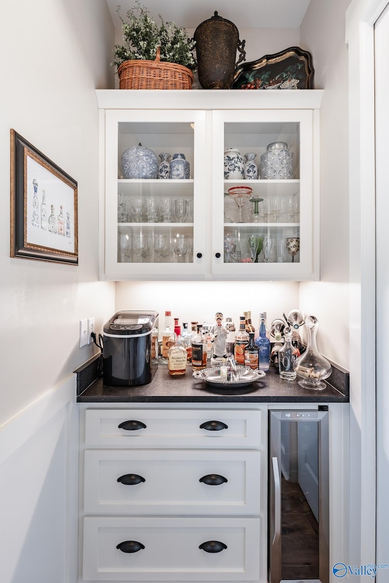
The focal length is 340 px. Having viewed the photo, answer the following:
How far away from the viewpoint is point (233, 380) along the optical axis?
147cm

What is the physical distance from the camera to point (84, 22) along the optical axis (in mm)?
1477

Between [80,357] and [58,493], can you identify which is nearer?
[58,493]

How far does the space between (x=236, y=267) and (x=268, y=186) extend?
1.50 feet

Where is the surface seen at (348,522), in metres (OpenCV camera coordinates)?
(0.60, 0.91, 1.32)

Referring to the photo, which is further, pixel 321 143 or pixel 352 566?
pixel 321 143

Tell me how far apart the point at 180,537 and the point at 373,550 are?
0.73 m

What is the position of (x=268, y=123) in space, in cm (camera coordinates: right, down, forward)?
(38, -86, 171)

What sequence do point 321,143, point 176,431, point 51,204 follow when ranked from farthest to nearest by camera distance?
point 321,143
point 176,431
point 51,204

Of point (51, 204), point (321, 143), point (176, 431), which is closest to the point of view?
point (51, 204)

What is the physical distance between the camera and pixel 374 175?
1.25m

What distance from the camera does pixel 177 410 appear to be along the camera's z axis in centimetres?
138

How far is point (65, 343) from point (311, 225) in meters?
1.27

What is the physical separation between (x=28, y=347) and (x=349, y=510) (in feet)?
4.40

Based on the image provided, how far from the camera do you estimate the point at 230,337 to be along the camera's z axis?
2023 mm

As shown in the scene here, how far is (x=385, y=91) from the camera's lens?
1177 millimetres

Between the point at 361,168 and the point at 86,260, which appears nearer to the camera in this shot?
the point at 361,168

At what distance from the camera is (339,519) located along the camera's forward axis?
1340mm

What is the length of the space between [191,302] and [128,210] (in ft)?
2.16

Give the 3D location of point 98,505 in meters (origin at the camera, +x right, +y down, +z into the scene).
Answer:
(-0.39, 0.86, 1.35)

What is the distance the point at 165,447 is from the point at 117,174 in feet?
4.29

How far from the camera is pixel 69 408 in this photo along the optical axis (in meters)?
1.33

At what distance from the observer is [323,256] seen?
1.67 metres
